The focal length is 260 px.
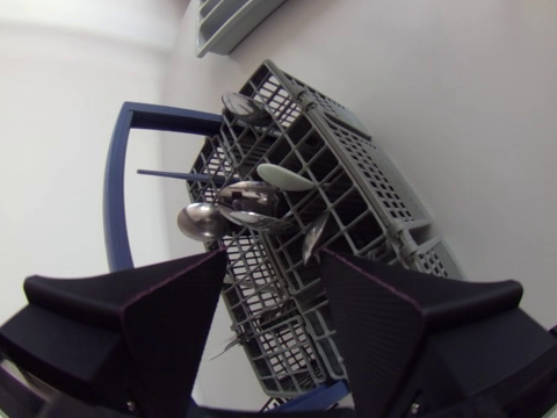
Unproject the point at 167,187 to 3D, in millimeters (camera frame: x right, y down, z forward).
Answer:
(-265, -48, 589)

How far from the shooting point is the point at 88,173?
1.601ft

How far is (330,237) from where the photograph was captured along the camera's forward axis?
138 mm

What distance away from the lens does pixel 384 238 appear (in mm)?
117

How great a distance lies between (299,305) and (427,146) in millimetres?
172

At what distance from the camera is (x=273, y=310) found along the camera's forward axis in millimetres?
171

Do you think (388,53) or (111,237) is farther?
(388,53)

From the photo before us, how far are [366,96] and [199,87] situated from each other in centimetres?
39.4

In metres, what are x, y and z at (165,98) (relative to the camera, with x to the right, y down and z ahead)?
(-0.321, -0.310, 0.649)

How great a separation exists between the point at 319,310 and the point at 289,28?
36.7 cm

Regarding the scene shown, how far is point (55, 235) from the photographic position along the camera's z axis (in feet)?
1.308

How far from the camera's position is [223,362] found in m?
0.420

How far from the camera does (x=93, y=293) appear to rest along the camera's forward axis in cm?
4.6

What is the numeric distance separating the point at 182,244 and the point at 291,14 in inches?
18.68

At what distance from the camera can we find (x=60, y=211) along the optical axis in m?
0.420

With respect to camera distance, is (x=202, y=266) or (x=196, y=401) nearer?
(x=202, y=266)

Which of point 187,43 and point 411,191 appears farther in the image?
point 187,43

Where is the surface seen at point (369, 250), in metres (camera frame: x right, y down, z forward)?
(0.044, 0.020, 0.121)

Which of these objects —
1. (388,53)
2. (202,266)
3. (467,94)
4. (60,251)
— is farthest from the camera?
(60,251)

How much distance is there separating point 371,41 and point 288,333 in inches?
11.46

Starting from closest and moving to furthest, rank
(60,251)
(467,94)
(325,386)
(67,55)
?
(325,386)
(467,94)
(60,251)
(67,55)

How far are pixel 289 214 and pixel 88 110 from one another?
0.658m

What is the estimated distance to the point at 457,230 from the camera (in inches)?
7.27
